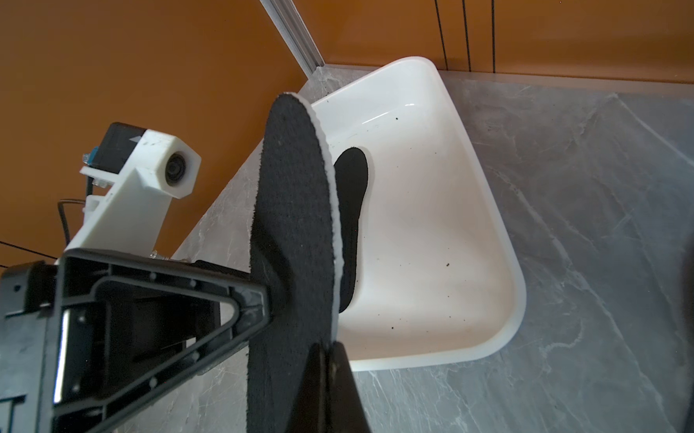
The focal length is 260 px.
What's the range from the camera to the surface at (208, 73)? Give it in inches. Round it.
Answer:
It's about 20 inches away.
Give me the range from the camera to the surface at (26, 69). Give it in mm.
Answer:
335 millimeters from the camera.
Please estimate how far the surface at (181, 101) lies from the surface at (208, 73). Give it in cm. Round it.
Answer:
Around 8 centimeters, point to point.
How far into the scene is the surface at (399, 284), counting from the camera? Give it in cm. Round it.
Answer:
About 31 centimeters.
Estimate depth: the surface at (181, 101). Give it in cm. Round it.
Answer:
It's roughly 48 centimeters from the lens.
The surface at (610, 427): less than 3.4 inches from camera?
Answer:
No
